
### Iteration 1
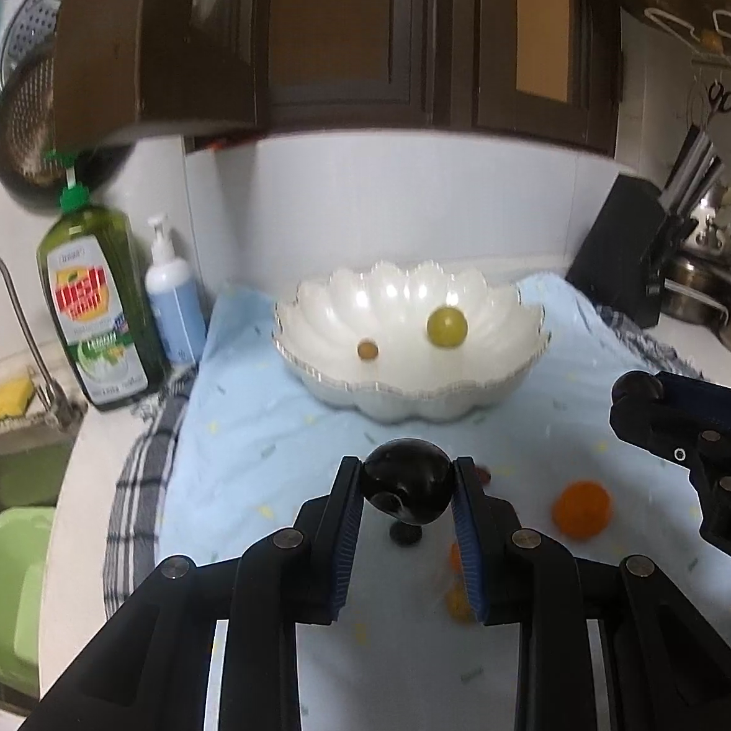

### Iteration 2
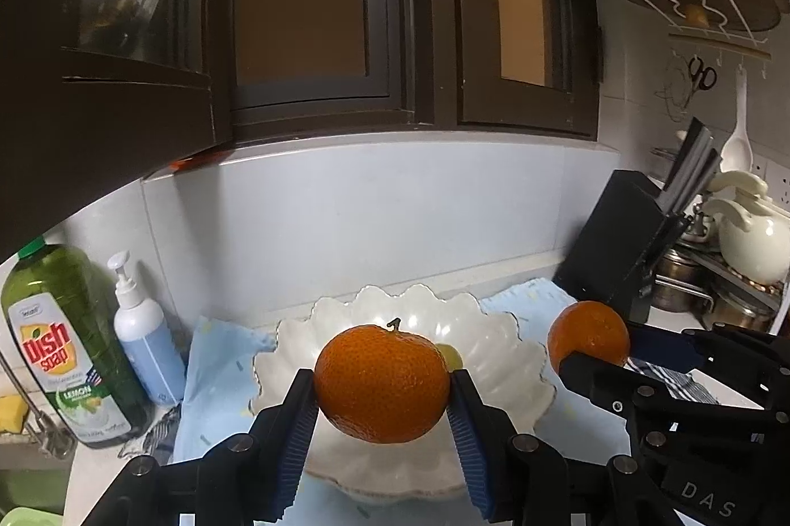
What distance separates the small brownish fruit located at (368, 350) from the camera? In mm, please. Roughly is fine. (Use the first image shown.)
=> 415mm
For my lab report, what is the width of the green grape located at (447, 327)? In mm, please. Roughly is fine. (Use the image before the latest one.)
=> 48mm
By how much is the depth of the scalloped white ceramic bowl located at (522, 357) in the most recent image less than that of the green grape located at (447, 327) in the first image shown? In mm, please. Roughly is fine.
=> 91mm
